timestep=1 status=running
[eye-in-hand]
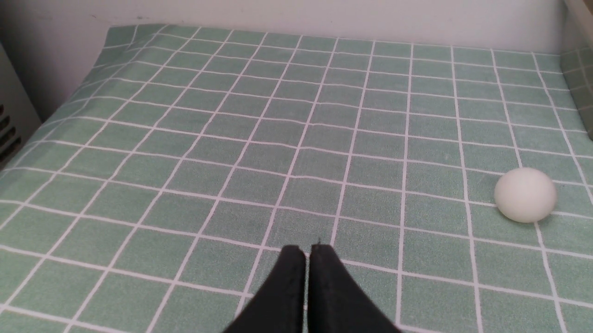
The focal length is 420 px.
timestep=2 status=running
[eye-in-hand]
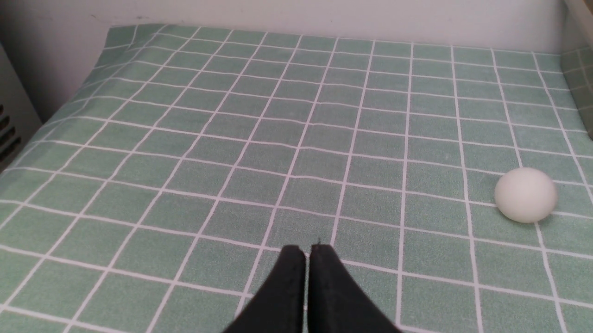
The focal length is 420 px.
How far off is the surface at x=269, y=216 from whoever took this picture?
around 30.0 centimeters
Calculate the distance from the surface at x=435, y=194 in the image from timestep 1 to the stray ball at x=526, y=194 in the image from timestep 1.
around 6.0 centimeters
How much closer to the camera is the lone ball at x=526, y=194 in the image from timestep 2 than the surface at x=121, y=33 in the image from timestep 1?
26.9 centimeters
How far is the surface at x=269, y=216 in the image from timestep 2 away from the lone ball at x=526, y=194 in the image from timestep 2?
around 17.5 centimeters
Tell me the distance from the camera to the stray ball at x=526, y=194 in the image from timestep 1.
around 28.1 centimeters
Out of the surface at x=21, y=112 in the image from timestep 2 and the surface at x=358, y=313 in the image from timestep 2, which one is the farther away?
the surface at x=21, y=112 in the image from timestep 2
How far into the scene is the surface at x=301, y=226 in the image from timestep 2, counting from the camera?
around 29.4 centimeters
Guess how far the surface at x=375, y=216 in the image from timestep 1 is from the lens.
around 30.0 centimeters
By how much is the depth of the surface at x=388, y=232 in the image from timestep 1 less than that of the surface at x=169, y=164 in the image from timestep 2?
5.2 centimeters
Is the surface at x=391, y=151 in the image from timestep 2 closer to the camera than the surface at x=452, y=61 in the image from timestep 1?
yep
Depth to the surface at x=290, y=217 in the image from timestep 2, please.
around 29.9 centimeters
